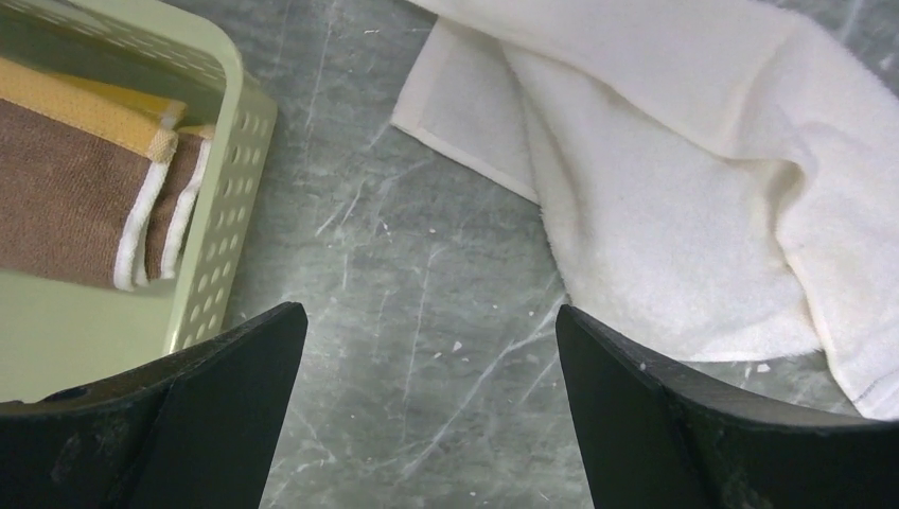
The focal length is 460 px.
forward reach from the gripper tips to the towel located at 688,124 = 5.9 inches.
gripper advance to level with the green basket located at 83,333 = 1.7 inches.
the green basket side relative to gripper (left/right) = Left.
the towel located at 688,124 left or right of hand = Right.
